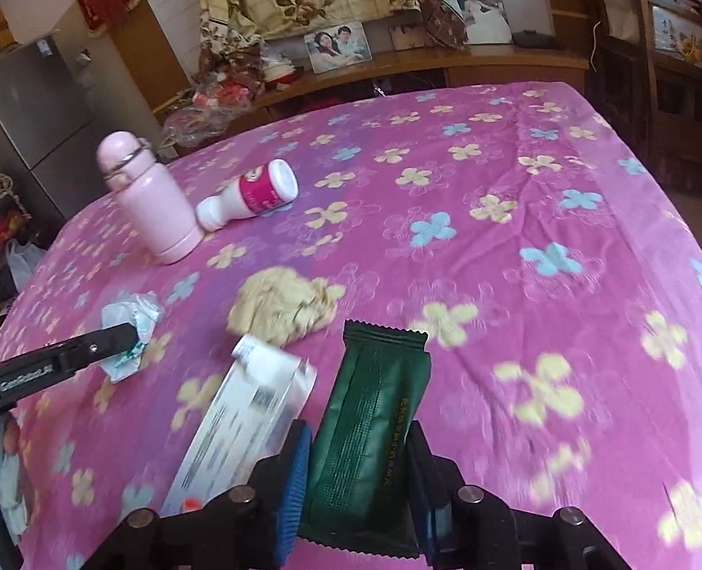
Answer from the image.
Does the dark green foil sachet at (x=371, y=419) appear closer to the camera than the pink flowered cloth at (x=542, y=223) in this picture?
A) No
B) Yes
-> B
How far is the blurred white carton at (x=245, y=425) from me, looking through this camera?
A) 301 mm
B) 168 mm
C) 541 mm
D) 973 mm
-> B
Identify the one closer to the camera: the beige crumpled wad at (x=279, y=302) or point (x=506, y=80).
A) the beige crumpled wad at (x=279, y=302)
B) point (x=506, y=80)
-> A
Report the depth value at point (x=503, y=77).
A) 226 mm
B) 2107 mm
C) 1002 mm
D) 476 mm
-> C
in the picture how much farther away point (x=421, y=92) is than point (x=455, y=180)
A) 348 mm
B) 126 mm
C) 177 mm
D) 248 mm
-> D
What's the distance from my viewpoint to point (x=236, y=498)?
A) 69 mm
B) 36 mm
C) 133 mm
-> A
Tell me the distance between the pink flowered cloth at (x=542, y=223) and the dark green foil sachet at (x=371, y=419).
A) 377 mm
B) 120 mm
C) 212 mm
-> C
